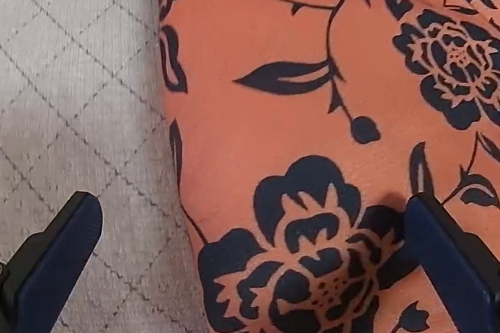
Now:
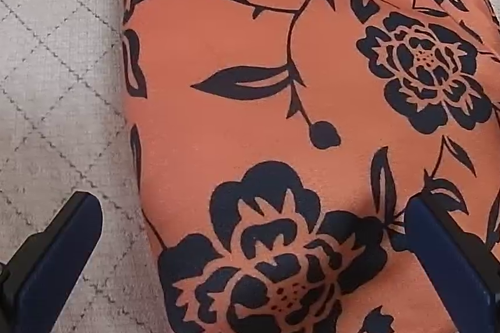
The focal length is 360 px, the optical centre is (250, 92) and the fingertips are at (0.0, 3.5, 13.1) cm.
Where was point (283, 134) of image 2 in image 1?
[325, 129]
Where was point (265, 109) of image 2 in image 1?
[307, 104]
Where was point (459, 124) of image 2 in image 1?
[492, 121]
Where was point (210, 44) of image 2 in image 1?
[250, 40]
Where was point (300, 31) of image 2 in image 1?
[338, 27]
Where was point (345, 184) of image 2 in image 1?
[385, 179]
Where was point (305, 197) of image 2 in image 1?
[347, 191]
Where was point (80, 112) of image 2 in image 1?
[115, 109]
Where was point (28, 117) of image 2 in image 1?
[61, 114]
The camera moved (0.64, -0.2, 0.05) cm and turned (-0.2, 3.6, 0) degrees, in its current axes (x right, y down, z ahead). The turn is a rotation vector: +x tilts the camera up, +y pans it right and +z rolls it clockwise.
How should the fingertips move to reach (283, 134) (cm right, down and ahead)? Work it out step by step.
Same point in image 1: (325, 129)
Lens distortion: small
With the camera's turn undone = (325, 129) rotated by (0.2, -3.6, 0) degrees = (302, 127)
Parallax in x = 302 - 283 = 19 px
Pixels from centre = 302 - 250 = 52 px
Depth = (focal length * move right - pixels from centre * move ahead) / parallax = (360 * 0.64 - 52 * 0.05) / 19 = (230.4 - 2.6) / 19 = 227.8 / 19 = 12.0 cm
Right of the camera = (x - centre x) * depth / focal length = (283 - 250) * 12.0 / 360 = 1.1 cm
Down from the camera = (y - centre y) * depth / focal length = (134 - 92) * 12.0 / 360 = 1.4 cm
From the fingertips = (right, down, depth) - fingertips = (1.1, 1.4, 12.0) - (0.0, 3.5, 13.1) = (1.1, -2.1, -1.1) cm
Between the fingers? no
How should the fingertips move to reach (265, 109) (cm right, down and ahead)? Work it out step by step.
Same point in image 1: (307, 104)
Lens distortion: small
With the camera's turn undone = (307, 104) rotated by (0.2, -3.6, 0) degrees = (284, 103)
Parallax in x = 284 - 265 = 19 px
Pixels from centre = 284 - 250 = 34 px
Depth = (focal length * move right - pixels from centre * move ahead) / parallax = (360 * 0.64 - 34 * 0.05) / 19 = (230.4 - 1.7) / 19 = 228.7 / 19 = 12.0 cm
Right of the camera = (x - centre x) * depth / focal length = (265 - 250) * 12.0 / 360 = 0.5 cm
Down from the camera = (y - centre y) * depth / focal length = (109 - 92) * 12.0 / 360 = 0.6 cm
From the fingertips = (right, down, depth) - fingertips = (0.5, 0.6, 12.0) - (0.0, 3.5, 13.1) = (0.5, -2.9, -1.1) cm
Between the fingers? no
